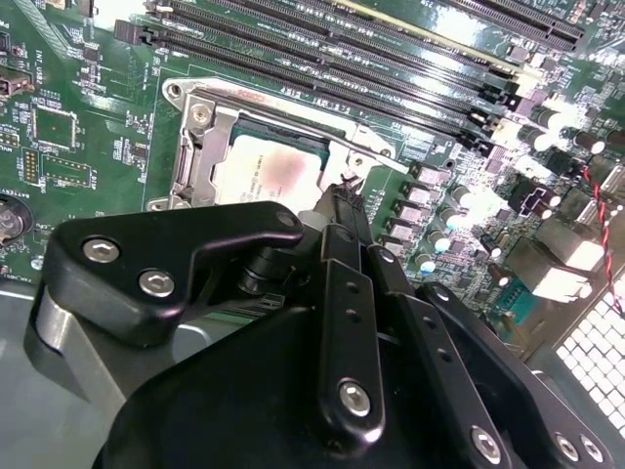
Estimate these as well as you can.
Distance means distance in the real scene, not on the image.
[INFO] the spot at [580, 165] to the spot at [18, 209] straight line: 25.3 cm.
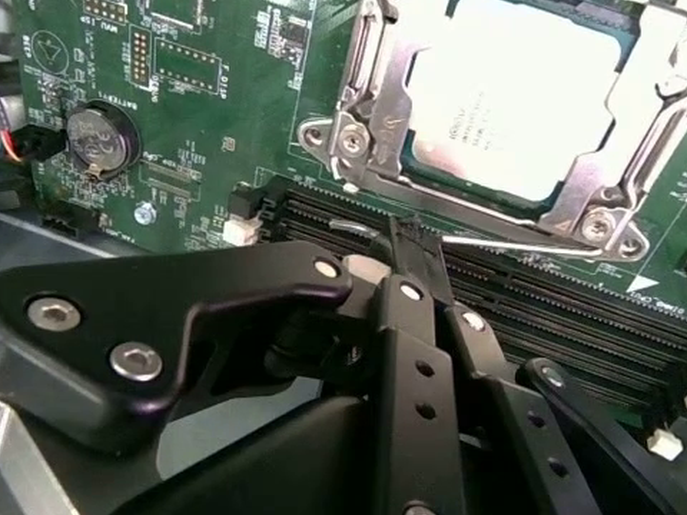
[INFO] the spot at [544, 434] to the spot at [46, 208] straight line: 18.3 cm.
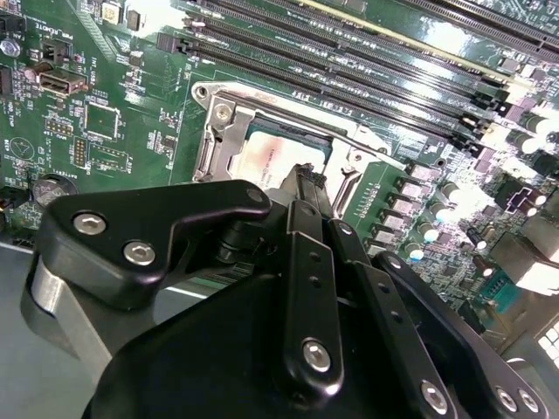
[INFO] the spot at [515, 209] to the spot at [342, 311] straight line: 13.8 cm.
